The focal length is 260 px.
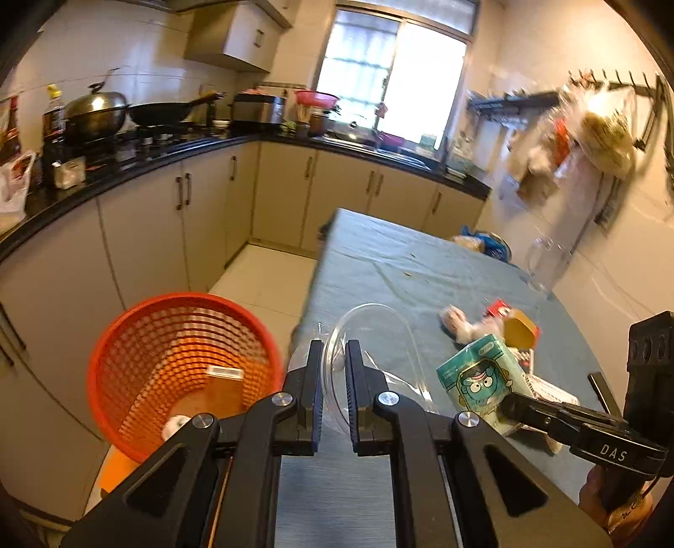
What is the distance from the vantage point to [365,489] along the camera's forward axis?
155 millimetres

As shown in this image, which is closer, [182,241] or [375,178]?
[182,241]

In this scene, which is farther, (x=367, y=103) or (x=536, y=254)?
(x=367, y=103)

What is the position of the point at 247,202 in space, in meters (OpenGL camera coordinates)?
(-0.543, 0.483, -1.494)

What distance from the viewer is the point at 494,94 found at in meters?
1.06

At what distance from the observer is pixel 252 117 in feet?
4.13

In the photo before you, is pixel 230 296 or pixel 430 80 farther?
pixel 430 80

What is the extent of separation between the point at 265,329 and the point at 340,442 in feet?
0.45

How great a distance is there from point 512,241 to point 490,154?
2.285 ft

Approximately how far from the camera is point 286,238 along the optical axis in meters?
1.73

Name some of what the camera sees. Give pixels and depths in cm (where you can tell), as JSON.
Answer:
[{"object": "green tissue pack", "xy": [480, 374], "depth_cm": 16.2}, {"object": "clear plastic container", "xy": [371, 337]}, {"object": "blue-grey table", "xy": [400, 261], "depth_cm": 48.1}, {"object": "orange mesh trash basket", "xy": [177, 362]}]

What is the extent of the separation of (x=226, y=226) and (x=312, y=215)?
1.813 feet

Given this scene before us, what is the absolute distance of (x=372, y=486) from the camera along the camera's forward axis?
6.22 inches

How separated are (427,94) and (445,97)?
0.15m

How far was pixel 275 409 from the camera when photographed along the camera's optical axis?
0.07 meters

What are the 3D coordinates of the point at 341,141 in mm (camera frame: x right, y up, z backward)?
(50, 1003, -1666)

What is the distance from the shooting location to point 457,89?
4.804ft

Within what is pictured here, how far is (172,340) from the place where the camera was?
0.937ft
